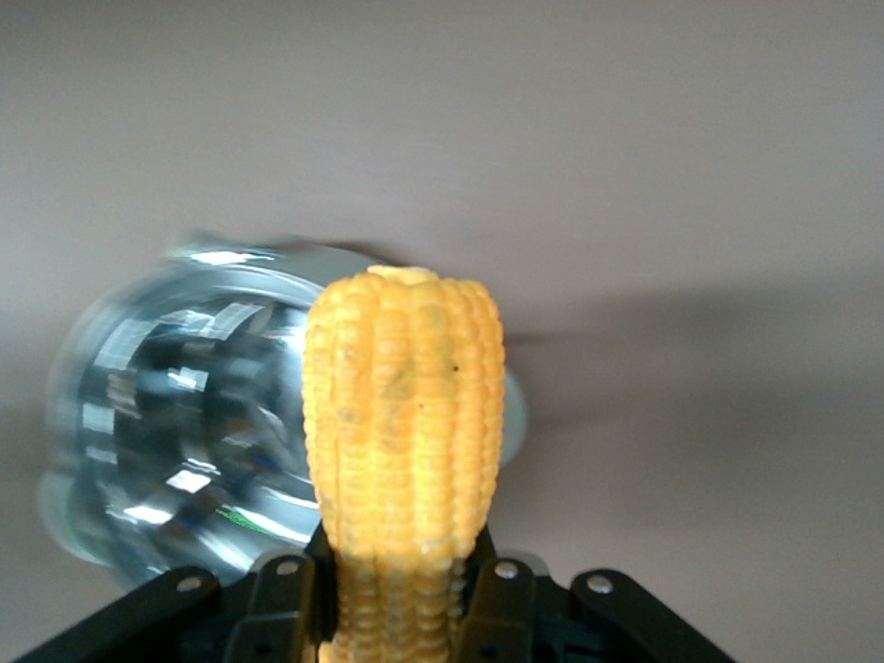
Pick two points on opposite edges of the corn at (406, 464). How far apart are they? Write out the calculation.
Real size ≈ 4.5 cm
Endpoints: (310, 464), (497, 464)
Size in pixels = 497 − 310 = 187 px
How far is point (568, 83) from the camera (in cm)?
34.8
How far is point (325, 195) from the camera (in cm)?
39.5
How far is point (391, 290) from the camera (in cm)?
12.3
